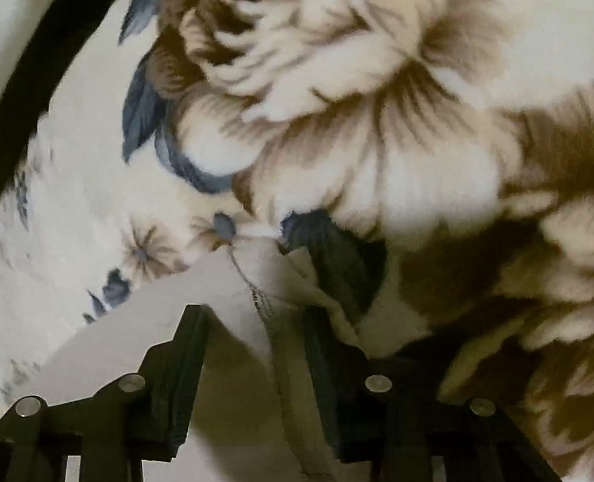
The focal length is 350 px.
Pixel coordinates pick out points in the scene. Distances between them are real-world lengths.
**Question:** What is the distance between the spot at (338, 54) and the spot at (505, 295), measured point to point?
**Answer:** ~9.2 cm

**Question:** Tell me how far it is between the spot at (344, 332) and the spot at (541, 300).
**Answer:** ~6.6 cm

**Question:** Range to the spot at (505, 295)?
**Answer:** ~9.2 cm

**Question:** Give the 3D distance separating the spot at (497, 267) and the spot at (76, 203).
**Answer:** ~21.8 cm

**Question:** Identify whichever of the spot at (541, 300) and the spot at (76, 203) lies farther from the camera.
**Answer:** the spot at (76, 203)

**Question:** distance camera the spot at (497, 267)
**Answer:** ~9.3 cm

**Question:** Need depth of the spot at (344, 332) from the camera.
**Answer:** ~11.4 cm

